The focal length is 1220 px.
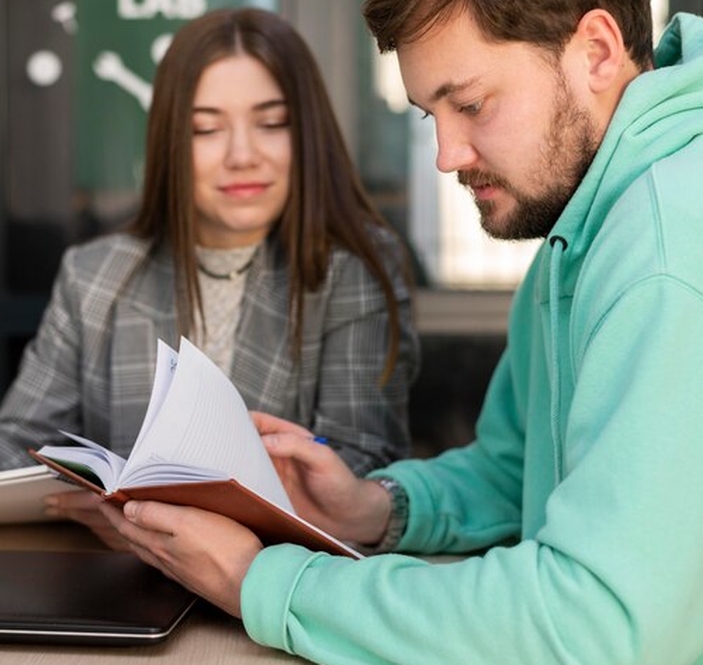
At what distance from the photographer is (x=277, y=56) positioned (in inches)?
72.5

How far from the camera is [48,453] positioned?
1070 millimetres

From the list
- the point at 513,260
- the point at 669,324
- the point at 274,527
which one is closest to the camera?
the point at 669,324

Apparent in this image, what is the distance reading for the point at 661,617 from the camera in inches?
31.8

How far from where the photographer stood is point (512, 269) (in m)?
3.08

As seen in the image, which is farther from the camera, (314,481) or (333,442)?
(333,442)

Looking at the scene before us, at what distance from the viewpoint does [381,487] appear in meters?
1.31

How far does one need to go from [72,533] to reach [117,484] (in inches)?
15.1

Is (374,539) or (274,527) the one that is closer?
(274,527)

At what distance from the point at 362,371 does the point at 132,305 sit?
38cm

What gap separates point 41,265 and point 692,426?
8.24 ft

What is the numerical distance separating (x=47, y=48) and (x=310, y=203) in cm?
148

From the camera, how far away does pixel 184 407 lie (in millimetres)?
1023

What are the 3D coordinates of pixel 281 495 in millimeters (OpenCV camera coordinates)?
(-66, 155, 1161)

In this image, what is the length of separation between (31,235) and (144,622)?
2268 millimetres

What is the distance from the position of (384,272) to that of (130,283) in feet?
1.33

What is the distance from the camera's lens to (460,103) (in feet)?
3.68

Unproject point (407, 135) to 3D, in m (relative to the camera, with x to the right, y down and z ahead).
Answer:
(0.14, -0.49, 3.03)

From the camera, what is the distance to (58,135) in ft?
10.1

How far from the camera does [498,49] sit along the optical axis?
3.56ft

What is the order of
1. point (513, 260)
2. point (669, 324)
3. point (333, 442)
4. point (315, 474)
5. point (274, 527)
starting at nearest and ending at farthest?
point (669, 324), point (274, 527), point (315, 474), point (333, 442), point (513, 260)

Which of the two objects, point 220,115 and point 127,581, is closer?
point 127,581

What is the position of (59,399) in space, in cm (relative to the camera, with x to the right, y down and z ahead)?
(-45, 11, 191)
